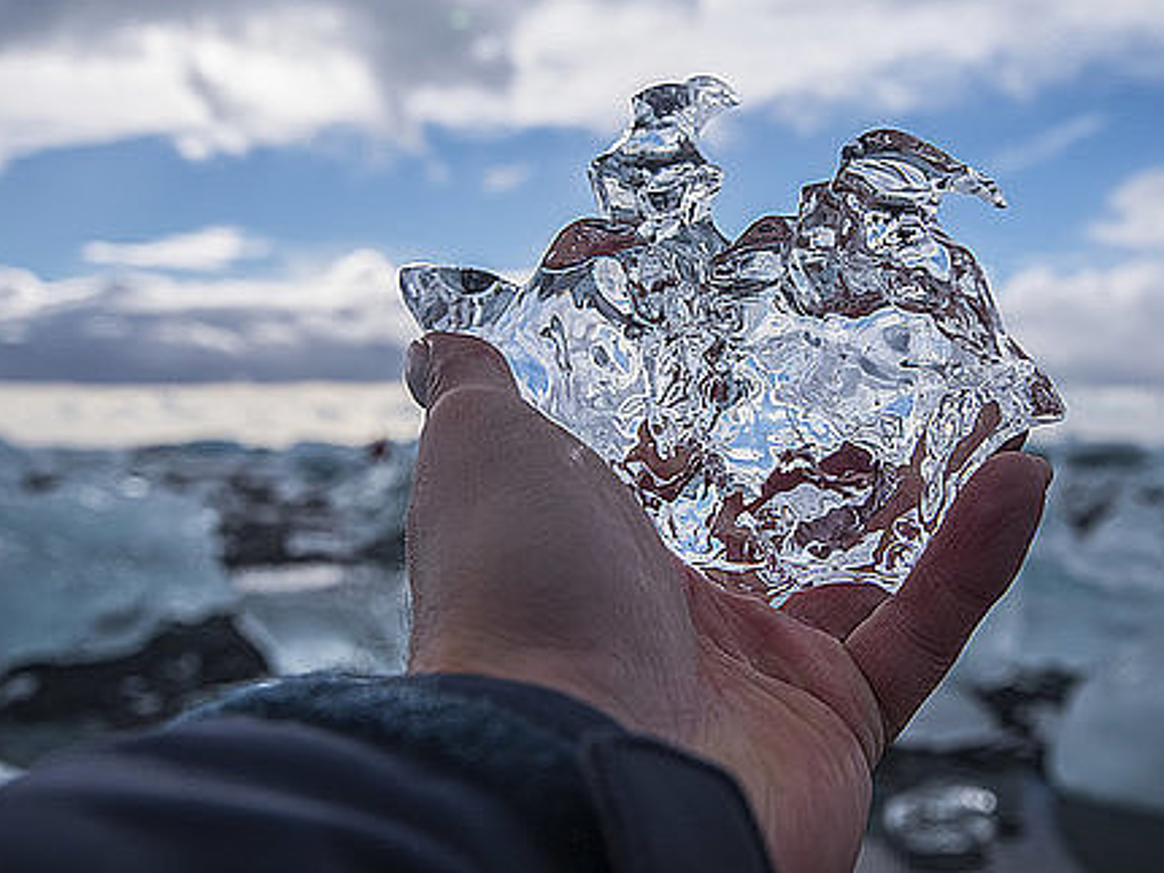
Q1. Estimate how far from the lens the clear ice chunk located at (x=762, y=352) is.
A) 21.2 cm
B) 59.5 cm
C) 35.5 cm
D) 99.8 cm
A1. C

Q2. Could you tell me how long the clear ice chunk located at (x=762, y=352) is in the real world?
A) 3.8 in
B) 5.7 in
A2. B

